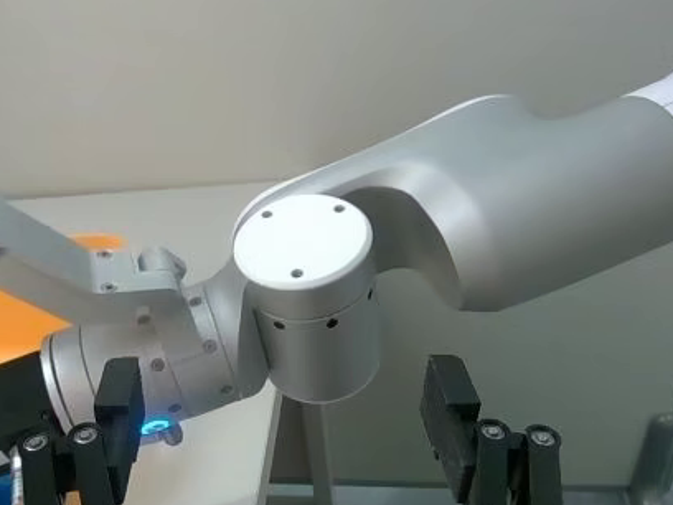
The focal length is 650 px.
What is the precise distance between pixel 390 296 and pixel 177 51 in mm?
440

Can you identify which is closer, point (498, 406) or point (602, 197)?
point (602, 197)

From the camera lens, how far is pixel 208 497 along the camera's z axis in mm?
422

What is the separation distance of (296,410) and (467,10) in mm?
643

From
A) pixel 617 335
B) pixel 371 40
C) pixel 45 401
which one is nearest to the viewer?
pixel 45 401

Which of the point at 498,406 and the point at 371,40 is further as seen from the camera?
the point at 498,406

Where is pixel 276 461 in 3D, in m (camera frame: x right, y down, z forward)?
(-0.107, 0.373, 1.131)

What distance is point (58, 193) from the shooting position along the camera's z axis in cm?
86.2

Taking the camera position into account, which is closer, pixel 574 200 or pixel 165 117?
pixel 574 200

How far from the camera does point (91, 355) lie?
0.24 meters

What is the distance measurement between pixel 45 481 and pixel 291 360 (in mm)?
139

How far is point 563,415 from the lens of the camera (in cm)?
107.0

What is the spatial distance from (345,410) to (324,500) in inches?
8.43

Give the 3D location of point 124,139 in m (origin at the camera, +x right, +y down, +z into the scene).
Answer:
(-0.273, -0.146, 0.823)

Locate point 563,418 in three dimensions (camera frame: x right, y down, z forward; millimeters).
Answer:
(364, 269, 1075)

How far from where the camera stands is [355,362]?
27.3 centimetres

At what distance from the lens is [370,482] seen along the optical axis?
1.16 meters

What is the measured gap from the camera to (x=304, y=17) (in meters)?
0.75

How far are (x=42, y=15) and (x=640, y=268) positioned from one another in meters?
0.83

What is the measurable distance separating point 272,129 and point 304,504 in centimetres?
73.9

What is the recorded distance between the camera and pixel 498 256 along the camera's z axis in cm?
27.7

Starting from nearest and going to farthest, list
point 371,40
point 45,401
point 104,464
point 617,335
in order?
point 104,464 < point 45,401 < point 371,40 < point 617,335

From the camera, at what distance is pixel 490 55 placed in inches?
30.48
